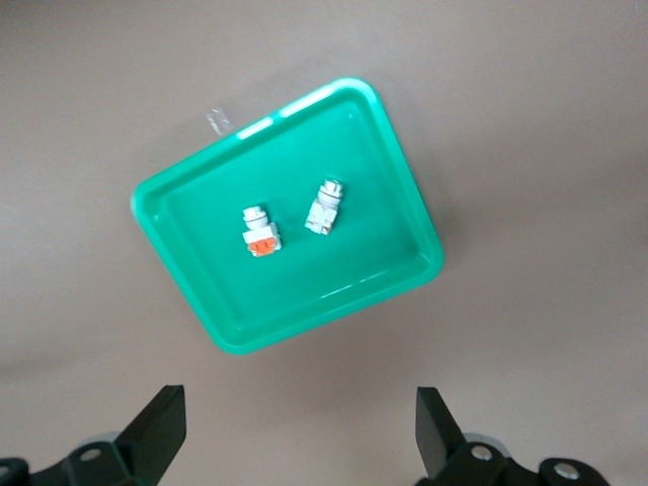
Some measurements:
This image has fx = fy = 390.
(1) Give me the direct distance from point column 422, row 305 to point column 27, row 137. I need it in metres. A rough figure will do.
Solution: approx. 0.56 m
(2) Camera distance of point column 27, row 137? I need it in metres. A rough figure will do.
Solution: approx. 0.50 m
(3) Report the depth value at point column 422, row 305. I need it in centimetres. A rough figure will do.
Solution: approx. 54 cm
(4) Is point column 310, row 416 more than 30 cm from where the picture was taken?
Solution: yep
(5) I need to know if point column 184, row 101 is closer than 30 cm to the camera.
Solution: nope
